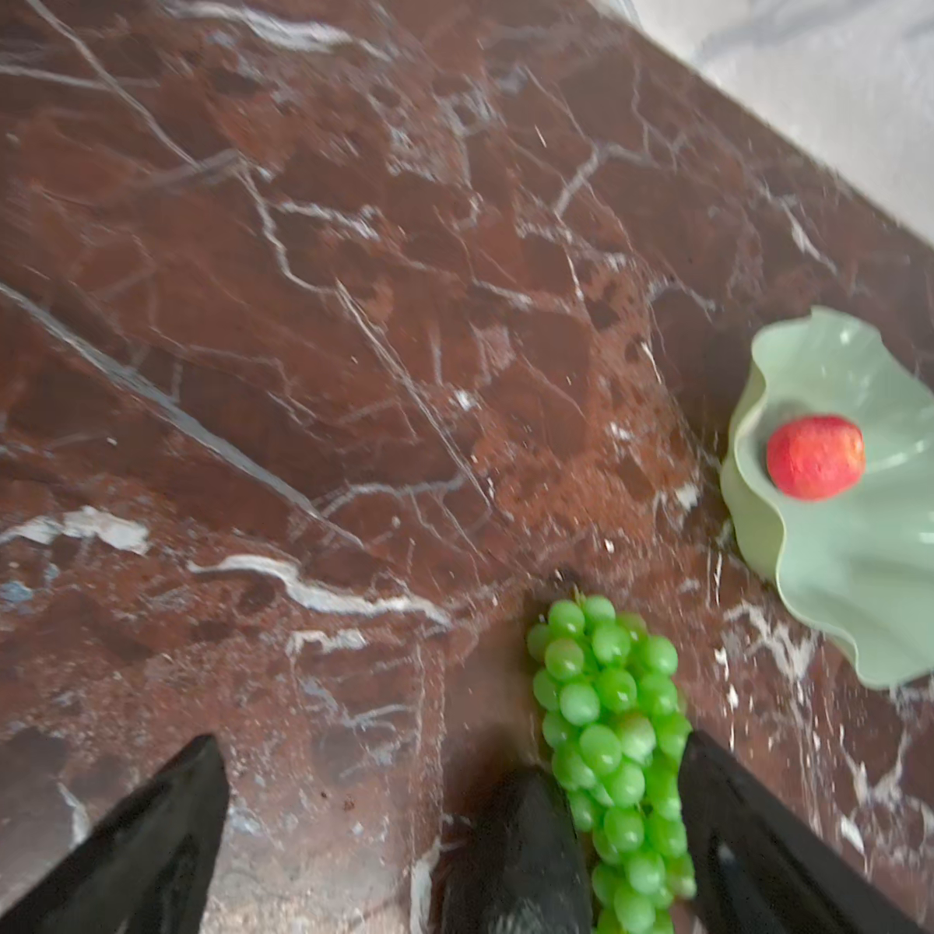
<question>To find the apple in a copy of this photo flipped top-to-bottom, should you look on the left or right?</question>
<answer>Right.</answer>
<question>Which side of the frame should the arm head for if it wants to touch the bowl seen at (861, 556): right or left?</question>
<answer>Right.</answer>
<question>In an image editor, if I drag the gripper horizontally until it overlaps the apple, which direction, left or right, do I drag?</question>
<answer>Right.</answer>
